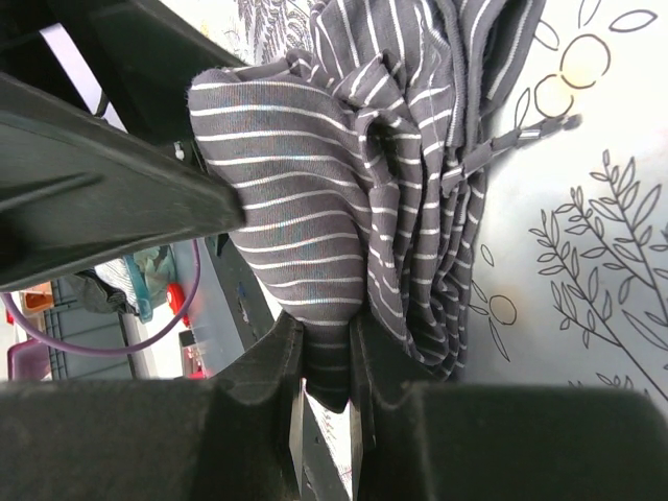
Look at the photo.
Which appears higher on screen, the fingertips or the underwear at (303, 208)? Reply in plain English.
In the 2D image, the underwear at (303, 208) appears higher than the fingertips.
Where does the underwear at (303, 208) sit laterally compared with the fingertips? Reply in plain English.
About 0.7 cm to the left, I think.
